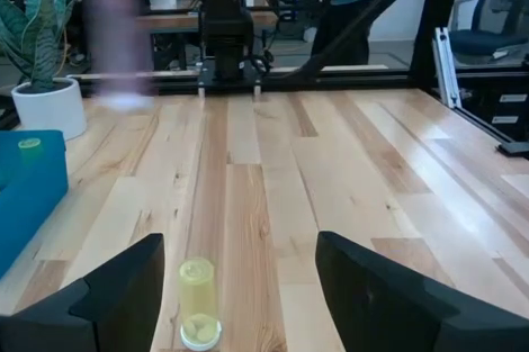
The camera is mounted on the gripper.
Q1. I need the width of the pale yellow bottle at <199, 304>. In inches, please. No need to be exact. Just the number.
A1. 1

